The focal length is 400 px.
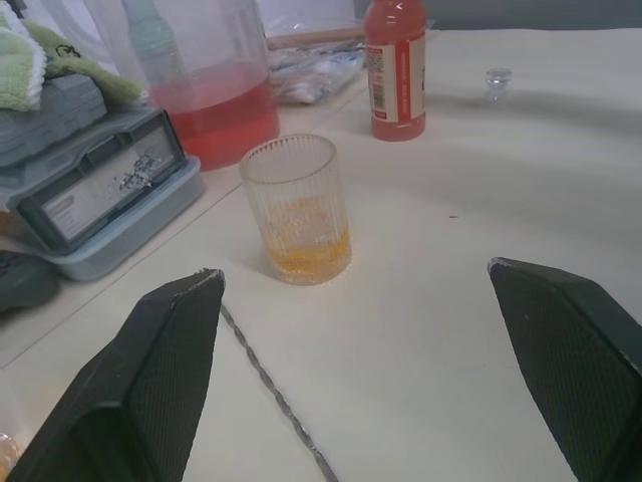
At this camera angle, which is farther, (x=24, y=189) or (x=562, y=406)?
(x=24, y=189)

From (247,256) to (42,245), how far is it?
0.16 m

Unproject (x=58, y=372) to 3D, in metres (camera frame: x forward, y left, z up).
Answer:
(0.277, 0.185, -0.093)

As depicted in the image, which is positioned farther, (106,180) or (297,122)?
(297,122)

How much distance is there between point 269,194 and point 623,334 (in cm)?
21.5

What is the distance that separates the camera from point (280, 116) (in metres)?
0.55

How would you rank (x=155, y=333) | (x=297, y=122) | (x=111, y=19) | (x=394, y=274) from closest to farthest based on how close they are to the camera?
(x=155, y=333) → (x=394, y=274) → (x=111, y=19) → (x=297, y=122)

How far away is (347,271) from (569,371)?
23.4 cm

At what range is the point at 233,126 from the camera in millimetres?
446

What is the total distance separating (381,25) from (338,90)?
0.21 m

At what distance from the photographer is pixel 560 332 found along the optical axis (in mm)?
73

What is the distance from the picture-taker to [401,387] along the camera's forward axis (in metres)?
0.22

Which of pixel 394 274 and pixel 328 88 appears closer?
pixel 394 274

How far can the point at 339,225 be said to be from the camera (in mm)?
287

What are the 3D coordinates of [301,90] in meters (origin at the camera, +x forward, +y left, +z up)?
(0.551, 0.027, 0.208)

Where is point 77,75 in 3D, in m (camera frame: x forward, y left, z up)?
(0.365, 0.227, 0.154)

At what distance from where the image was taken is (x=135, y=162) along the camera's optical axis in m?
0.37

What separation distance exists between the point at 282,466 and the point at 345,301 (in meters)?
0.11

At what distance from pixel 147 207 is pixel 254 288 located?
0.14 meters

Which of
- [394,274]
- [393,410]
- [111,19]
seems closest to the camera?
[393,410]

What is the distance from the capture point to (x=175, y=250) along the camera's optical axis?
366mm

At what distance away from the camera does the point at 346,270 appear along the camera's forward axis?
0.30m

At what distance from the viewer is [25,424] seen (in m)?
0.25
